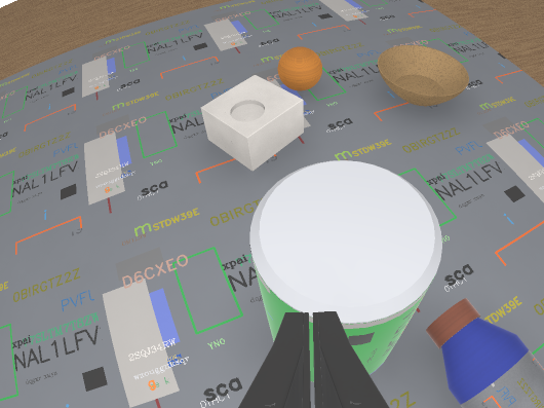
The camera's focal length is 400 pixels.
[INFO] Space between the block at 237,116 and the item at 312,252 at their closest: 10.4cm
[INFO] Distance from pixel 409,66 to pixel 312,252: 31.6cm
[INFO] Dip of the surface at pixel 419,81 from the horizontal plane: 0°
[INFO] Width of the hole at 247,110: 2.8cm
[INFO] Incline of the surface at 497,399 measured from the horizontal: 41°
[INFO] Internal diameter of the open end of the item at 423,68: 8.9cm
